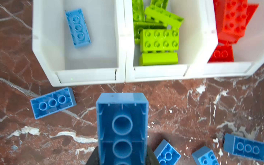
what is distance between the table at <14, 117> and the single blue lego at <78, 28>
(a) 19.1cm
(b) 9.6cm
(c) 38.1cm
(a)
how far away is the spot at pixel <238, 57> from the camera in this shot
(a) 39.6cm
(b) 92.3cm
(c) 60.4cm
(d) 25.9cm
(d)
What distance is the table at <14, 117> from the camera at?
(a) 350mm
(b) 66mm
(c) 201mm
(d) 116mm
(c)
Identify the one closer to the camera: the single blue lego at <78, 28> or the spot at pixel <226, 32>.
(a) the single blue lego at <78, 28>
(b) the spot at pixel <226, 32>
(b)
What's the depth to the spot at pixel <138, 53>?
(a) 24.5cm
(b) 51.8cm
(a)
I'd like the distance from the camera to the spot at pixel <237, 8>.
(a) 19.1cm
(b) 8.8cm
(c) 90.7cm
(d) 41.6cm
(a)
